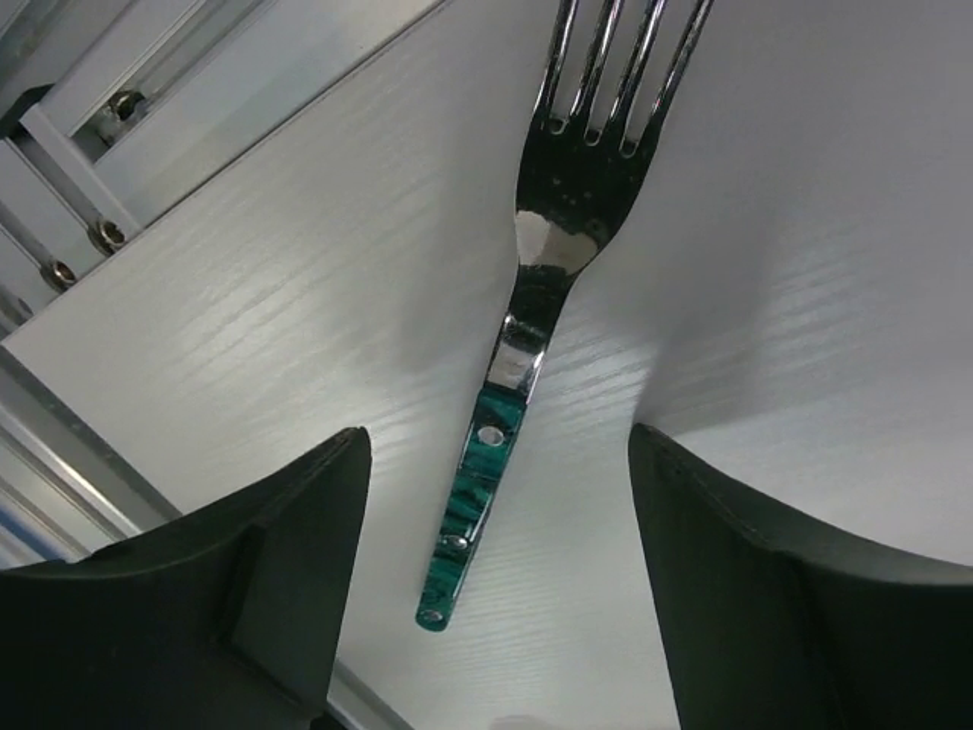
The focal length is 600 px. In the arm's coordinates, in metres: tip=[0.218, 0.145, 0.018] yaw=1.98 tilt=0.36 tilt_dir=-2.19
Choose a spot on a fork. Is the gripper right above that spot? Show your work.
Fork: pixel (525, 304)
Where the gripper would land: (498, 442)
Error right in the picture ≈ 0.007 m
Error up in the picture ≈ 0.038 m
Picture right, in the arm's axes = (cos(yaw), sin(yaw)) = (cos(1.98), sin(1.98)) = (-0.398, 0.917)
Picture up, in the arm's axes = (-sin(yaw), cos(yaw)) = (-0.917, -0.398)
Move = error right × picture right + error up × picture up = 0.007 × (-0.398, 0.917) + 0.038 × (-0.917, -0.398) = (-0.038, -0.009) m
Goal = tip + move = (0.218, 0.145) + (-0.038, -0.009) = (0.180, 0.136) m
Length of the move = √((-0.038)² + (-0.009)²) = 0.039 m
Lined up (within 0.02 m)? 0.039 ≥ 0.02, so no
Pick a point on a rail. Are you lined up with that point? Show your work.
Rail: pixel (91, 137)
Where the gripper would land: (498, 442)
Error right in the picture ≈ -0.106 m
Error up in the picture ≈ 0.067 m
Picture right, in the arm's axes = (cos(yaw), sin(yaw)) = (cos(1.98), sin(1.98)) = (-0.398, 0.917)
Picture up, in the arm's axes = (-sin(yaw), cos(yaw)) = (-0.917, -0.398)
Move = error right × picture right + error up × picture up = -0.106 × (-0.398, 0.917) + 0.067 × (-0.917, -0.398) = (-0.019, -0.124) m
Goal = tip + move = (0.218, 0.145) + (-0.019, -0.124) = (0.199, 0.021) m
Length of the move = √((-0.019)² + (-0.124)²) = 0.125 m
Lined up (within 0.02 m)? 0.125 ≥ 0.02, so no
